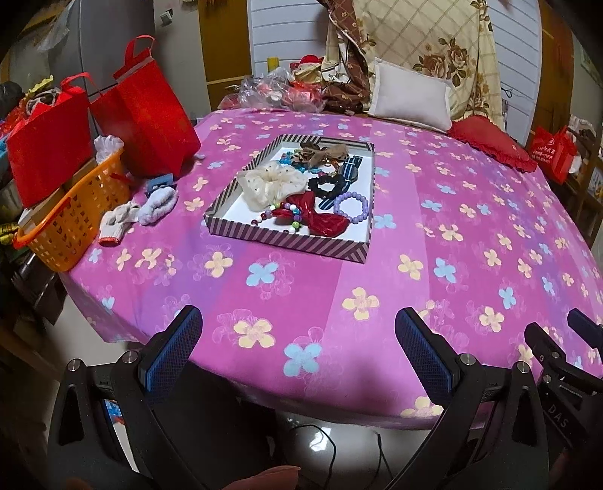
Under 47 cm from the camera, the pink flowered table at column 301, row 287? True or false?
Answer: True
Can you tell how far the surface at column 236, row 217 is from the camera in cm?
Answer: 35.5 cm
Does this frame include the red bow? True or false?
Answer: True
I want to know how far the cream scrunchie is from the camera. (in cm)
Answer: 35.9 cm
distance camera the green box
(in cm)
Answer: I don't see a green box.
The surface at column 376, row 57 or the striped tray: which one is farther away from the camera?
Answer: The surface at column 376, row 57
